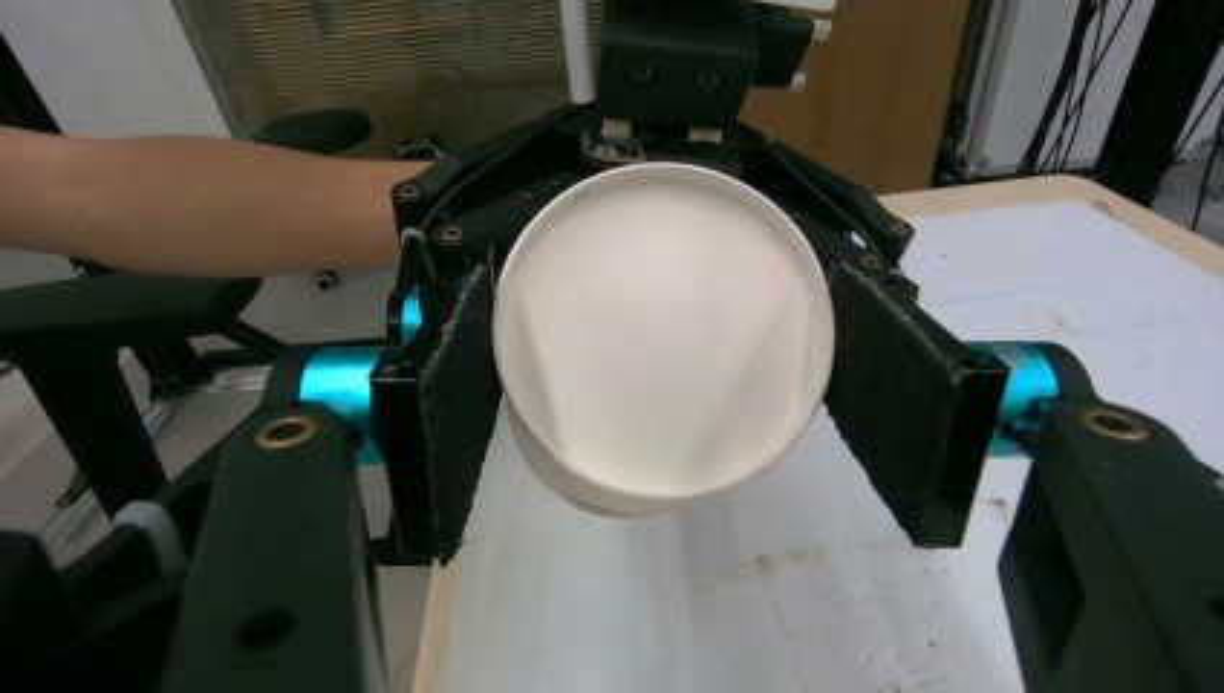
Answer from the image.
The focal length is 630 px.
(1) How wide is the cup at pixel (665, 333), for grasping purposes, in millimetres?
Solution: 54 millimetres
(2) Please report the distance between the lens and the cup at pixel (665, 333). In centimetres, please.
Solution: 10 centimetres
